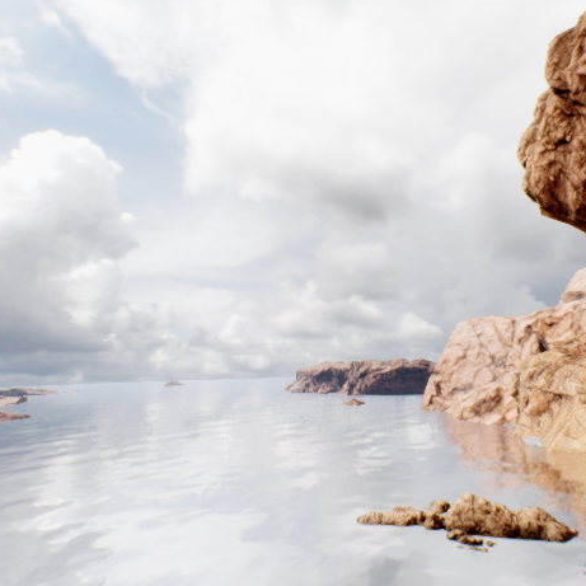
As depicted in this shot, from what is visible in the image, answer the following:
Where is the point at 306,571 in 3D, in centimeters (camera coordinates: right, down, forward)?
(125, 1894, 2967)

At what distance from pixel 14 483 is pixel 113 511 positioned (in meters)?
22.2

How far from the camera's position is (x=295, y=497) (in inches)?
1800

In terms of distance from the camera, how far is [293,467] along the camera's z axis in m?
58.9

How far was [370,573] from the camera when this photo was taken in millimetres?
28615

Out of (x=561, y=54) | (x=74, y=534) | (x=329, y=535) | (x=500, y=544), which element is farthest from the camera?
(x=74, y=534)

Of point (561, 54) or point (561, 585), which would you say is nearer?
point (561, 54)

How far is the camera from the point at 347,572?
2903 cm

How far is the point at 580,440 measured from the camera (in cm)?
5912

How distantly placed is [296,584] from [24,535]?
2611 cm

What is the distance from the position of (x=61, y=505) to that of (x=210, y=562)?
79.8 feet

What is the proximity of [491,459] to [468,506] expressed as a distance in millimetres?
27478

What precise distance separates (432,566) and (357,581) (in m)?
5.57

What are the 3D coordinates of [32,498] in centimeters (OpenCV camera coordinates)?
(-2851, 2259, 5068)

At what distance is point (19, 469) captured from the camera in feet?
217

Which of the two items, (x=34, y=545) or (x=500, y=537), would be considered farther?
(x=34, y=545)

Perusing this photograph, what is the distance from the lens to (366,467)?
187 ft

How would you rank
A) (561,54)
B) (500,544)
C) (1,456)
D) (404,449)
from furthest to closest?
(1,456), (404,449), (500,544), (561,54)

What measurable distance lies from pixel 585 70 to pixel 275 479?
51.6 metres

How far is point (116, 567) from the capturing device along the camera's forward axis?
106 feet

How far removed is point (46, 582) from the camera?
3084 cm

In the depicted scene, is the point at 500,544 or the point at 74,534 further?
the point at 74,534

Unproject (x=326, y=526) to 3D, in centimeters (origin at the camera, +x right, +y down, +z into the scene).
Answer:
(323, 2019, 3718)
